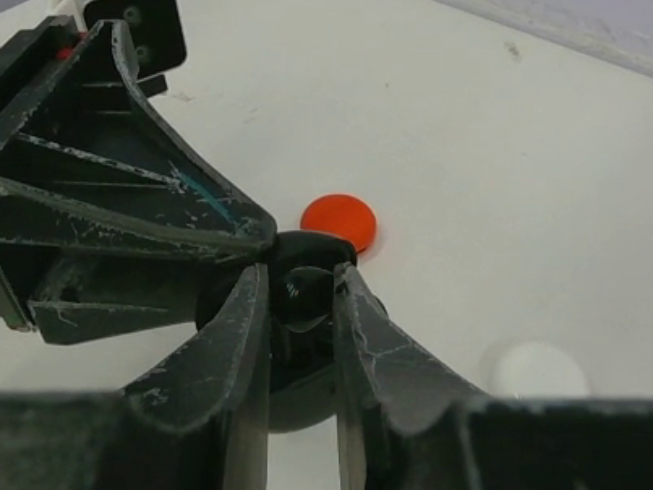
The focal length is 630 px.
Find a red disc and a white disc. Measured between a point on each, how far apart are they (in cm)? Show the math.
Red disc: at (339, 218), depth ≈ 40.2 cm
White disc: at (535, 370), depth ≈ 32.2 cm
Gap in the image plane ≈ 12.3 cm
Depth gap = 40.2 - 32.2 = 8.0 cm
Total distance = sqrt(gap in the image plane^2 + depth gap^2) = sqrt(12.3^2 + 8.0^2) = 14.7 cm
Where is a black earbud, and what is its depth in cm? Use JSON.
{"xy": [307, 292], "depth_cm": 16.6}
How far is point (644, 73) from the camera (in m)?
0.530
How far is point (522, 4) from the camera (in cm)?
57.8
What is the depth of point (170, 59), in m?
0.286
